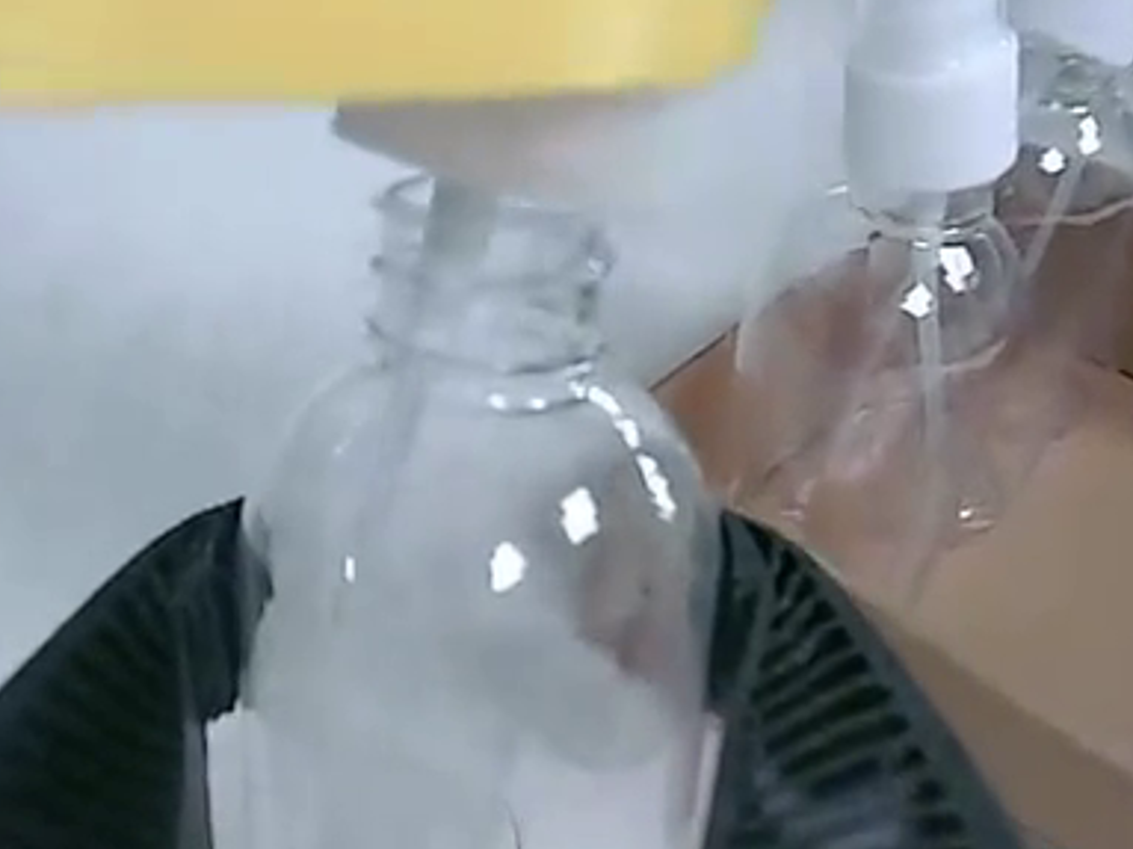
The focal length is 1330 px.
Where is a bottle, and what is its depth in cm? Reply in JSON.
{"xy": [483, 539], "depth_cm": 11.6}
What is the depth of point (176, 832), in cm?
9.2
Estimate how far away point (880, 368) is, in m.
0.193
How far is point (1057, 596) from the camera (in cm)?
25.7
